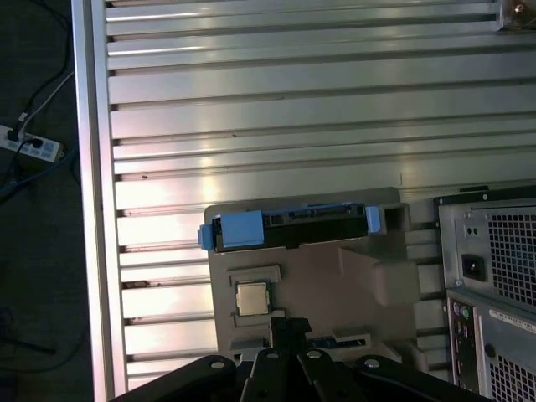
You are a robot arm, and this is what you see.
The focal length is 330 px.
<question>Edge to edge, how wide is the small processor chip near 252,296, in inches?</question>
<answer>1.4 in</answer>
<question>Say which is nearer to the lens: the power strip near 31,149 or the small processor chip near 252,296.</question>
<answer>the small processor chip</answer>
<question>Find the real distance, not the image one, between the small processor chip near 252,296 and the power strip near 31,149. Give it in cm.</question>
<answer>121.7 cm</answer>
